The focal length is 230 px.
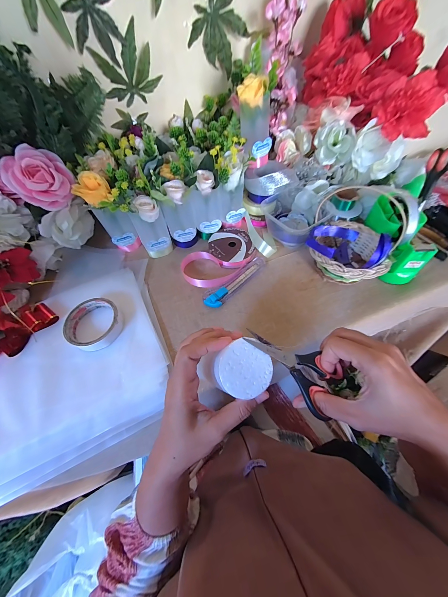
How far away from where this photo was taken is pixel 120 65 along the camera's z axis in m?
0.401

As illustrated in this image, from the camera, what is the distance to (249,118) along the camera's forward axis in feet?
1.381

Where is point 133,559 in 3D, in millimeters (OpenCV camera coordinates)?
(-91, 261, 231)

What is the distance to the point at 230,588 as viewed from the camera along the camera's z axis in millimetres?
192

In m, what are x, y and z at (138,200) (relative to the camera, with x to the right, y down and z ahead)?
(-0.150, -0.172, 0.403)

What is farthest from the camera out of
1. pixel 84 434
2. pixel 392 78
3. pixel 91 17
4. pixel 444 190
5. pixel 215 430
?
pixel 444 190

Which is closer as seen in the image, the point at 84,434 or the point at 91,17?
the point at 84,434

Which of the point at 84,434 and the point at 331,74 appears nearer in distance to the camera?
the point at 84,434

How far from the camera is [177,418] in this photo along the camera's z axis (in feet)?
0.662

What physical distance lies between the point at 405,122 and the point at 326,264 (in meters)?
0.280

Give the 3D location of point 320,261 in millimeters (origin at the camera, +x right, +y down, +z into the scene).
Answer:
(162, -62, 389)

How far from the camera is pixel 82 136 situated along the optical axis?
0.402m

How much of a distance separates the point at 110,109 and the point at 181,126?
135 millimetres

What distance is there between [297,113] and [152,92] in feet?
0.978

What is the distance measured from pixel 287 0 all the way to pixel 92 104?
37.8cm

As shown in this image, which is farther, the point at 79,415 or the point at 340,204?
the point at 340,204

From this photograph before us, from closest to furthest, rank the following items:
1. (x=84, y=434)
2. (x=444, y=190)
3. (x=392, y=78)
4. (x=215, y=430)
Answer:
(x=215, y=430), (x=84, y=434), (x=392, y=78), (x=444, y=190)

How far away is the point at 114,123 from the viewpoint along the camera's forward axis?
0.462m

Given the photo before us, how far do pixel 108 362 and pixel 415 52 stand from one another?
2.387ft

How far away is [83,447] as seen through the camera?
307mm

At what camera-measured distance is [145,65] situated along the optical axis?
40.3cm

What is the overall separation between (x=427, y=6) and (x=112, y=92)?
28.58 inches

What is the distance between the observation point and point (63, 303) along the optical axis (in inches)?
16.65
